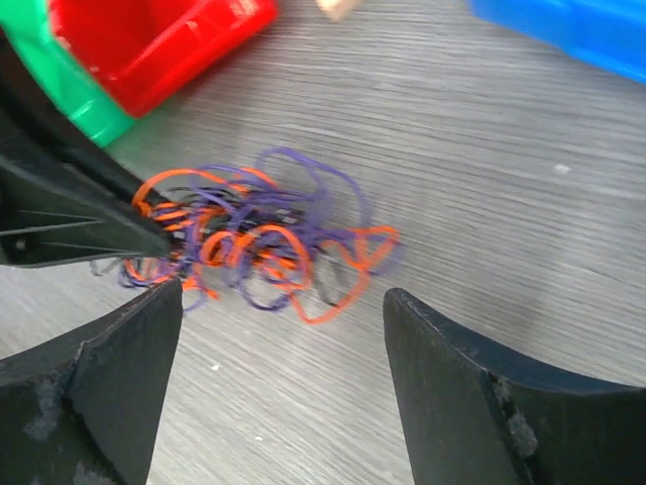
Prompt: If the fingertips moved straight toward the blue bin at pixel (641, 37) and could travel 0.06 m, would they fall short of it? Yes or no?
Response: yes

Prompt: To bring the blue bin at pixel (641, 37) to the red bin at pixel (163, 45), is the motion to the right or to the left in the image?
Response: left

Prompt: The red bin at pixel (163, 45) is the goal; which way does the blue bin at pixel (641, 37) move relative to the camera: farther or closer?
Response: farther

